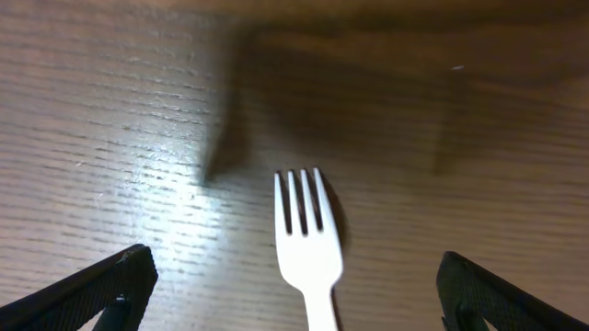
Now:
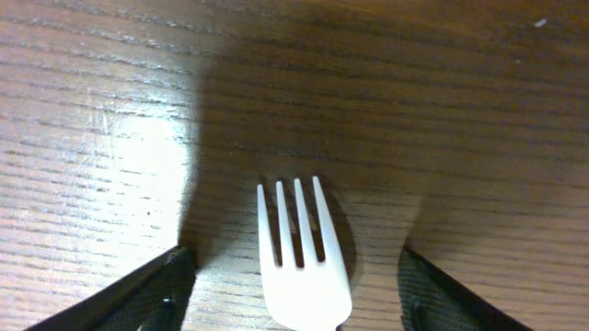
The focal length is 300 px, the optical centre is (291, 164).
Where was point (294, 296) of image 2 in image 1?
[300, 259]
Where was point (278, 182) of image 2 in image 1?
[289, 172]
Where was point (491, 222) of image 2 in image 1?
[443, 202]
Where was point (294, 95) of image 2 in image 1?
[301, 109]
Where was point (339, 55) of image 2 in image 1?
[331, 83]
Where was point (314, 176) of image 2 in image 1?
[315, 168]
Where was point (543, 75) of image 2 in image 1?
[467, 97]
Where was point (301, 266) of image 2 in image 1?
[306, 233]
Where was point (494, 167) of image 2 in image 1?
[441, 161]
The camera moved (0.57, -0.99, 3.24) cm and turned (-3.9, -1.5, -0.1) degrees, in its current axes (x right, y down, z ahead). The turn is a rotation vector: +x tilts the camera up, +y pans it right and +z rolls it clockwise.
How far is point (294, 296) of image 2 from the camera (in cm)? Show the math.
Match in image 1: (300, 259)
Lens distortion: small
With the camera's turn undone = (300, 259) rotated by (3.9, 1.5, 0.1) degrees = (307, 237)
Parallax in y = 237 − 296 = -59 px
Pixels from centre = 237 − 164 = 73 px
Depth = (focal length × move down − pixels from centre × move ahead) ÷ parallax = (300 × (-0.99) − 73 × 3.24) ÷ (-59) = (-297 − 236.52) ÷ (-59) = -533.52 ÷ (-59) = 9.0 cm
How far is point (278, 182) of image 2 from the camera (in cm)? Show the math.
Match in image 1: (289, 172)
Lens distortion: small
With the camera's turn undone = (289, 172) rotated by (3.9, 1.5, 0.1) degrees = (297, 152)
Parallax in y = 152 − 182 = -30 px
Pixels from centre = 152 − 164 = -12 px
Depth = (focal length × move down − pixels from centre × move ahead) ÷ parallax = (300 × (-0.99) − (-12) × 3.24) ÷ (-30) = (-297 − (-38.88)) ÷ (-30) = -258.12 ÷ (-30) = 8.6 cm
